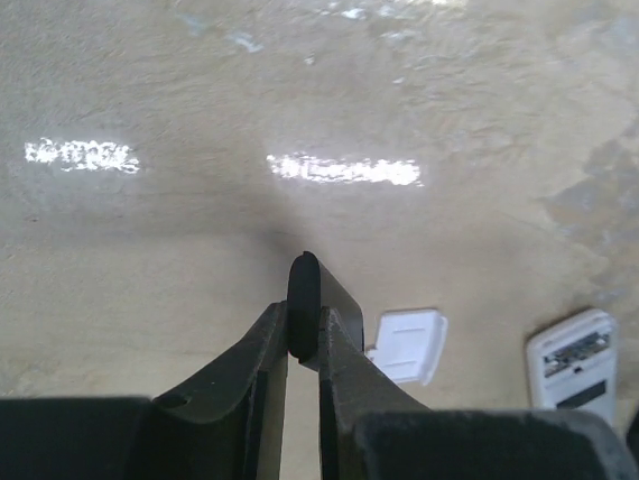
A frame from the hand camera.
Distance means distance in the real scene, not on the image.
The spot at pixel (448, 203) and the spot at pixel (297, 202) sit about 0.071 m from each other.
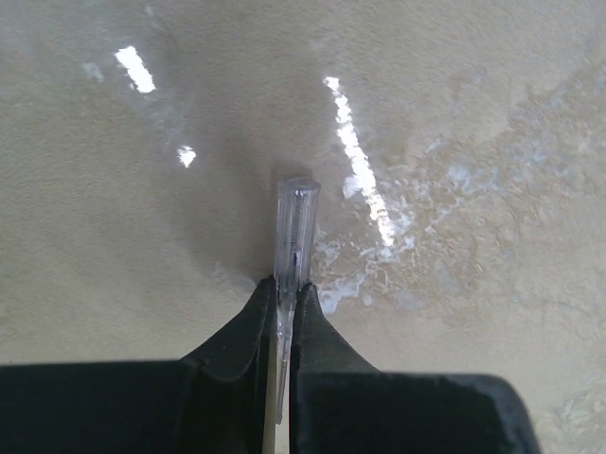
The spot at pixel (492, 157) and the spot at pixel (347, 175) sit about 0.055 m from each other.
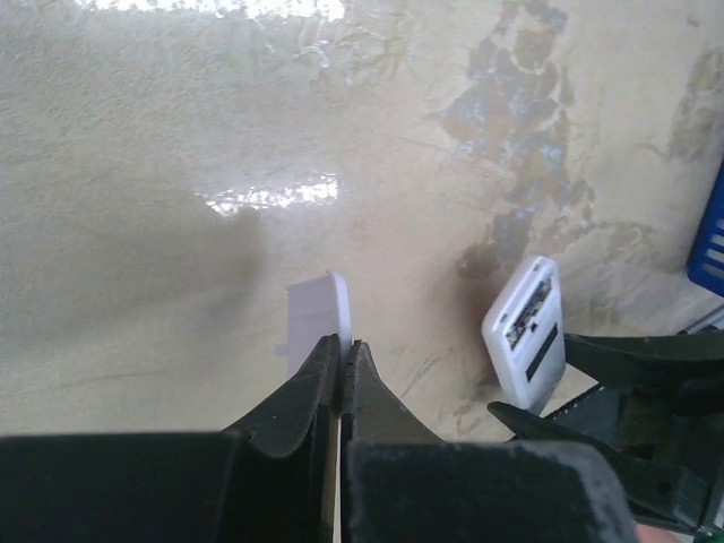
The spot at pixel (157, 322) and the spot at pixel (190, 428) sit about 0.056 m from each other.
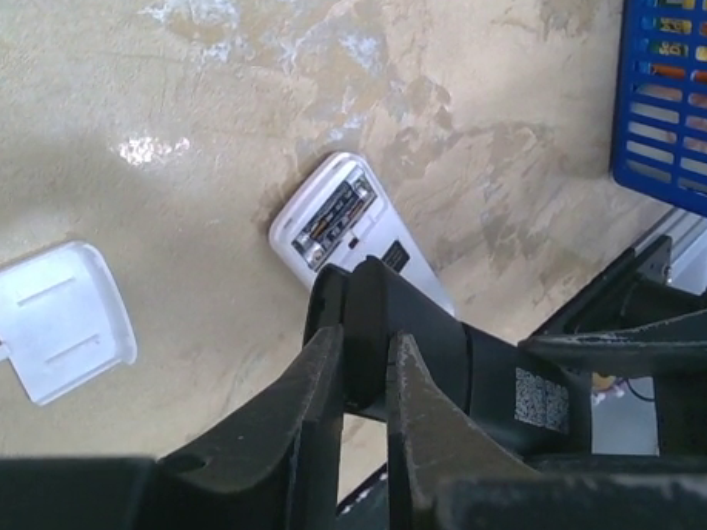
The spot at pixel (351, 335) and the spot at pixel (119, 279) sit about 0.104 m from each other.
